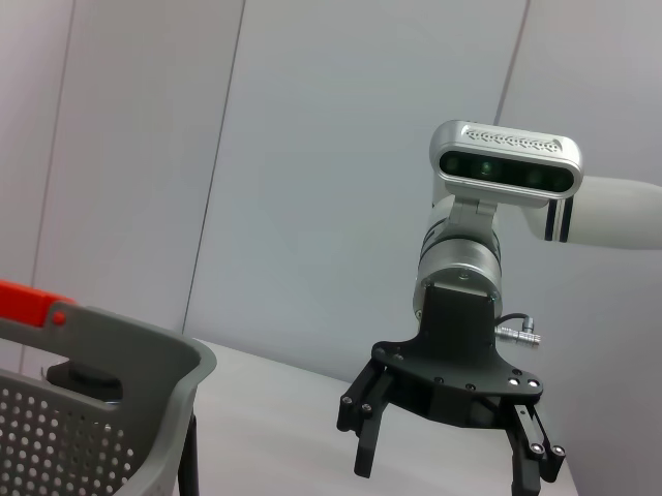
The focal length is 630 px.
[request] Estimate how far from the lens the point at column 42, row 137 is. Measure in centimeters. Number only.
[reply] 55.8
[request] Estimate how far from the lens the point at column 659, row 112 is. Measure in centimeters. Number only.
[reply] 79.3
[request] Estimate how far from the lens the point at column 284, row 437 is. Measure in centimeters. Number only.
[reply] 70.5
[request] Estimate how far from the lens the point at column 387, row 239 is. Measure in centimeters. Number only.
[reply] 89.3
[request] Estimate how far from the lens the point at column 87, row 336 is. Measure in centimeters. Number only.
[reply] 41.7
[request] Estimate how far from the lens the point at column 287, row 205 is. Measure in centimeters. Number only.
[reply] 91.9
